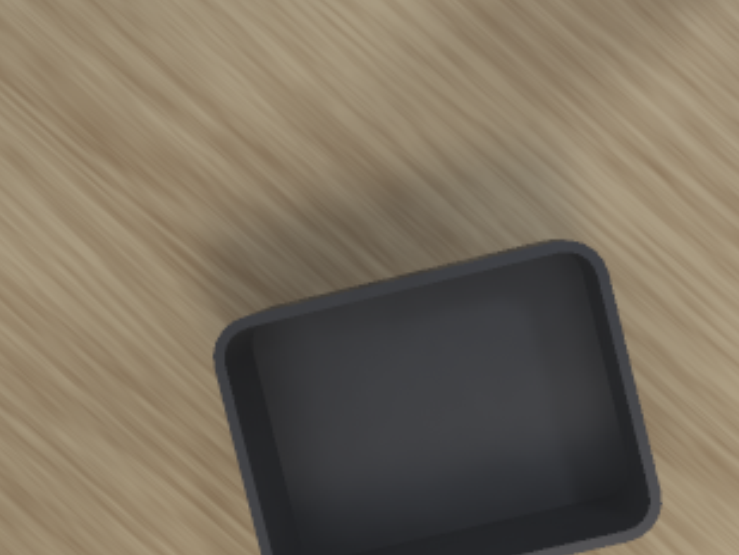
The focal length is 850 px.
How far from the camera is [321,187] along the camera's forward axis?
36.3 centimetres

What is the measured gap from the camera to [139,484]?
1.241 feet

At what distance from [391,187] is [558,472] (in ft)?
0.455

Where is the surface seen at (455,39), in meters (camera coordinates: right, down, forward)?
(0.036, -0.100, 0.353)

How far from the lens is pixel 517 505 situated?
35.8 centimetres

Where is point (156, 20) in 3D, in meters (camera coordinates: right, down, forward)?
(-0.090, -0.109, 0.367)

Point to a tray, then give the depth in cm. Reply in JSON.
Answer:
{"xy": [438, 424], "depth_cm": 35.9}

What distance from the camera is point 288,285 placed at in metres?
0.367

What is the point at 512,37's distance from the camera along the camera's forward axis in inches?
13.80

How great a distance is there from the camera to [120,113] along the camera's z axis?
1.216 feet

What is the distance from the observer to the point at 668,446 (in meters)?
0.352

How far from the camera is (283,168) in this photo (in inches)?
14.34
